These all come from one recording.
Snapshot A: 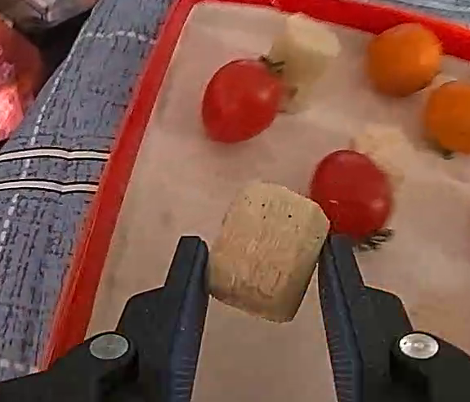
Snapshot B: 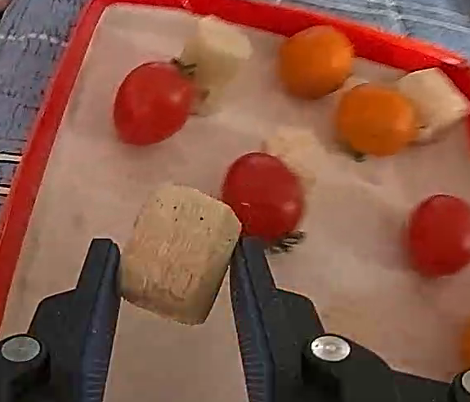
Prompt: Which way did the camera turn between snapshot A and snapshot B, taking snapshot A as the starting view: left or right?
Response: right

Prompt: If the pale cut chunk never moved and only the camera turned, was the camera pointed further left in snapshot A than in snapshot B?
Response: yes

